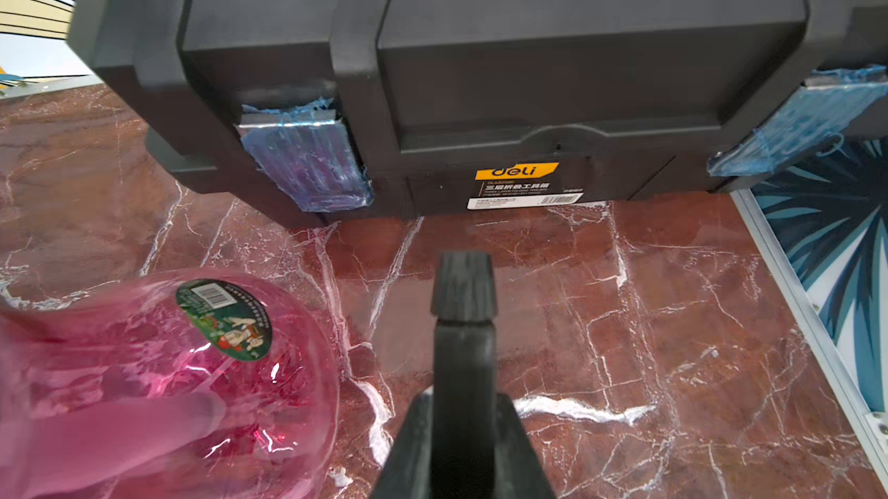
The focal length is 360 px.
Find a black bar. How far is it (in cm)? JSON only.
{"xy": [463, 292], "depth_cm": 7.9}
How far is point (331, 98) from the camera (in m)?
0.154
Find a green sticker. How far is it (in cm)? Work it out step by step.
Pixel: (224, 319)
Endpoints: (186, 282), (269, 350)
Span in pixels = sqrt((269 - 186)**2 + (350 - 282)**2) = 107 px
Physical span ~ 4.7 cm
Depth = focal length * physical span / span in pixels = 360 * 4.7 / 107 = 15.8 cm
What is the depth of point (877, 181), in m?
0.252
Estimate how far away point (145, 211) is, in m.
0.289
